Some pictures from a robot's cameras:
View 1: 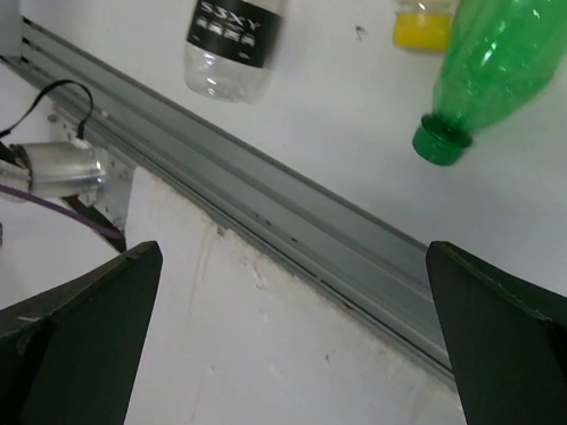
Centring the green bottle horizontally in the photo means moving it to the left.
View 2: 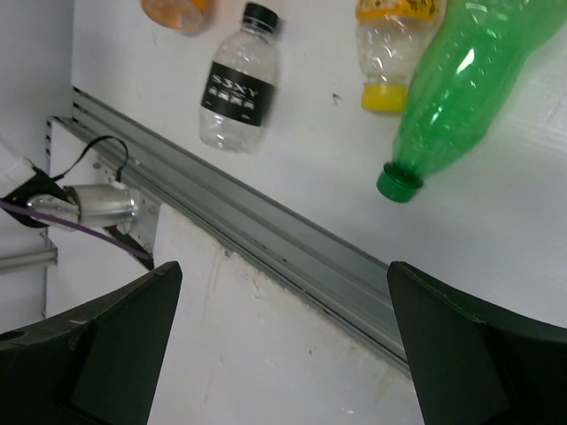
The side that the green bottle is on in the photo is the right.
